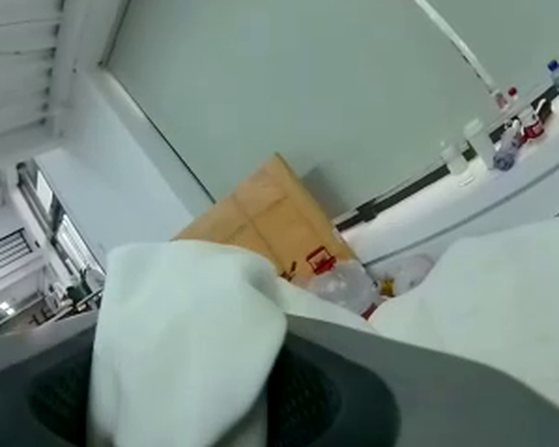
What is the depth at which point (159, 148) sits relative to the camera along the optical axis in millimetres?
2122

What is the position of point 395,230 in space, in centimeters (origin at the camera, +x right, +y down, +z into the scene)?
(58.2, 4.6, 148.2)

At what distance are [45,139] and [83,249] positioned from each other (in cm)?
296.1

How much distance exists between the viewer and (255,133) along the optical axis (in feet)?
5.878

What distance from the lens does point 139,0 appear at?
5.057 feet

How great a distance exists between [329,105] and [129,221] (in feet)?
7.342

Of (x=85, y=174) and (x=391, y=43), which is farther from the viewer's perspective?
(x=85, y=174)

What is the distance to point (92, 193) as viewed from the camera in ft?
9.202

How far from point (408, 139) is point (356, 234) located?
62.3 cm

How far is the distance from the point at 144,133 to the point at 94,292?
177.9cm

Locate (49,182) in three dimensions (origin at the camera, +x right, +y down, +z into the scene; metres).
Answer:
(-3.551, -0.534, 3.397)

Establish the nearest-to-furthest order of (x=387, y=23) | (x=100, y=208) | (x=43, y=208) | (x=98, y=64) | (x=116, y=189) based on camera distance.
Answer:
1. (x=387, y=23)
2. (x=98, y=64)
3. (x=116, y=189)
4. (x=100, y=208)
5. (x=43, y=208)

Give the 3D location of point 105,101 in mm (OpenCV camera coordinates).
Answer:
(-1463, -1043, 1952)

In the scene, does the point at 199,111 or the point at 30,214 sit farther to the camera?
the point at 30,214

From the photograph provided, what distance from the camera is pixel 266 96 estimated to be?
162.4 cm

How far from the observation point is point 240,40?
1486 mm

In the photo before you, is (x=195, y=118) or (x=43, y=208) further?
(x=43, y=208)

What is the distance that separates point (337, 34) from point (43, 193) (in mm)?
6612

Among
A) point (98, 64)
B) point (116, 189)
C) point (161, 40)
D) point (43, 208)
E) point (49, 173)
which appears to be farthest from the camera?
point (43, 208)

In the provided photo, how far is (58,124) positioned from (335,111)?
117.65 inches

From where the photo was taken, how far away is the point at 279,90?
5.173ft

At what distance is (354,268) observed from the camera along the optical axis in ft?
4.522

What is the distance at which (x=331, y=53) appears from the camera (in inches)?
53.50
